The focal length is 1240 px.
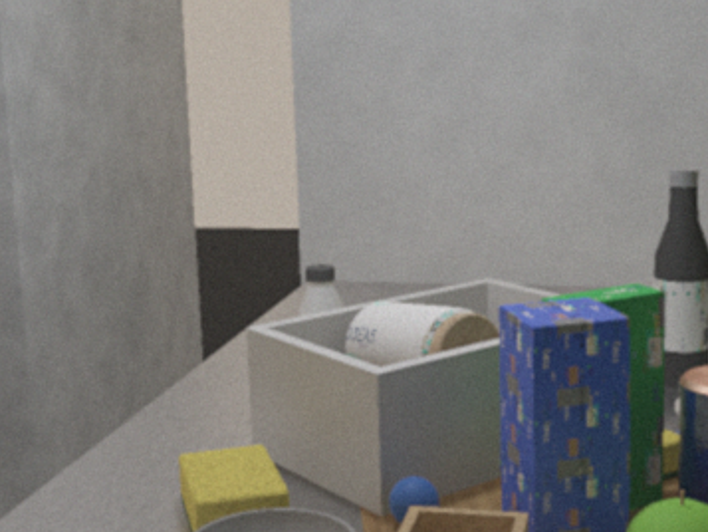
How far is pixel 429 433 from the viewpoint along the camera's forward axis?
1.034 m

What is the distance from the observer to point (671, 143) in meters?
1.741

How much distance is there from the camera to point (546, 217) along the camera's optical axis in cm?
180.5

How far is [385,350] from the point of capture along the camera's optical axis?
113.4 centimetres

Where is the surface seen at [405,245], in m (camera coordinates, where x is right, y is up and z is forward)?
(0.078, 0.031, 1.866)

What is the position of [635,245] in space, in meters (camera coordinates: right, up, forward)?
(0.405, 0.030, 1.782)

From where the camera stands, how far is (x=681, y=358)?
1.318m

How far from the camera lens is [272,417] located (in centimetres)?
113.6

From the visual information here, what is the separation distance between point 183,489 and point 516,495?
287 mm

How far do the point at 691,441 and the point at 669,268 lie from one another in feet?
1.182

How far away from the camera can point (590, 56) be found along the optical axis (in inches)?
68.62

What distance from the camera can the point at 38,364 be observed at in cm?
174.6

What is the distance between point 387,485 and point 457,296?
31.4cm

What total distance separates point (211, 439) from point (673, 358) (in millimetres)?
495
